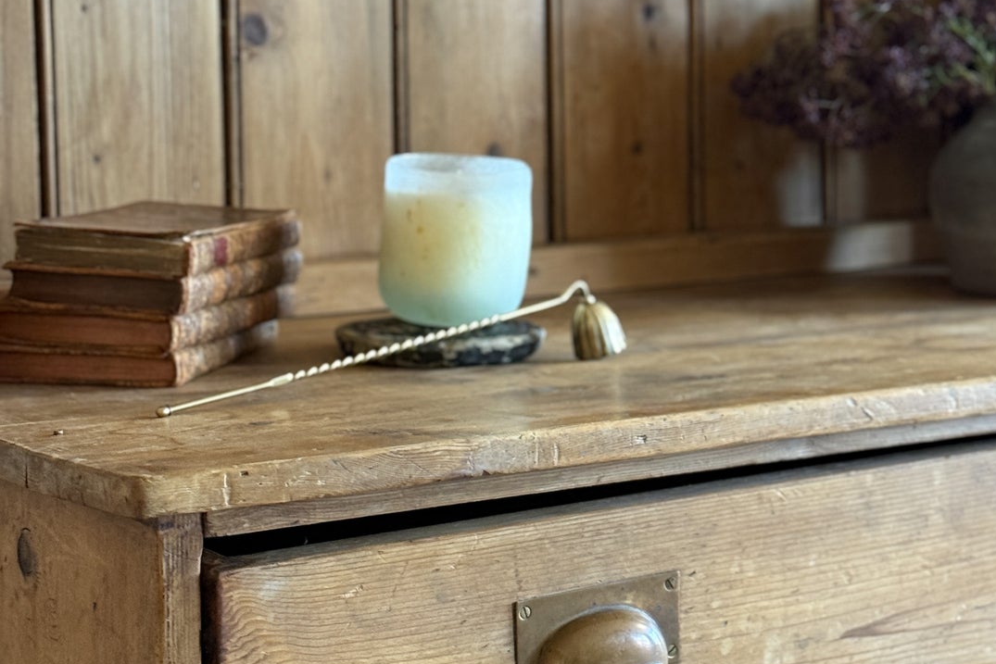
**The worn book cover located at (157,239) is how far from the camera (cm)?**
173.4

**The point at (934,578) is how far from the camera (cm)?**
174.9

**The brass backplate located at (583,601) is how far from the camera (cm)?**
162.9

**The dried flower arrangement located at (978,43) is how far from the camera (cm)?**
211.3

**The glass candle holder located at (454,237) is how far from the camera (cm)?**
182.7

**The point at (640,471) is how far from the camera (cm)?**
165.5

